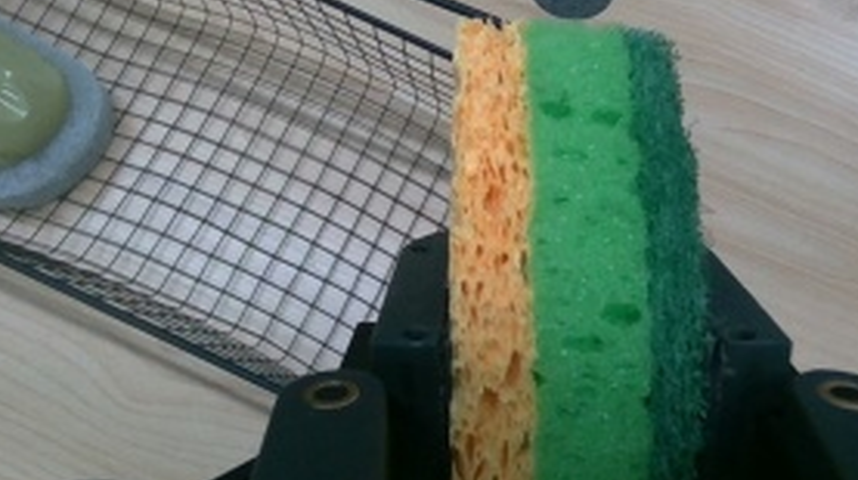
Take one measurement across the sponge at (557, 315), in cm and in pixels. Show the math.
Actual size ~ 2.7 cm
Endpoints: (449, 315), (703, 317)
Apparent size = sqrt((703 - 449)**2 + (317 - 315)**2) = 254 px
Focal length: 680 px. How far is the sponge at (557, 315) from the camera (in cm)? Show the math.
Distance from the camera = focal length * actual size / apparent size = 680 * 2.7 / 254 = 7.2 cm
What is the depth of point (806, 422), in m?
0.068
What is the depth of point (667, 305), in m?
0.069
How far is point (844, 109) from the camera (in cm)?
36.1
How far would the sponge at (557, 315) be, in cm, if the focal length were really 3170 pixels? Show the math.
Distance from the camera = focal length * actual size / apparent size = 3170 * 2.7 / 254 = 33.7 cm
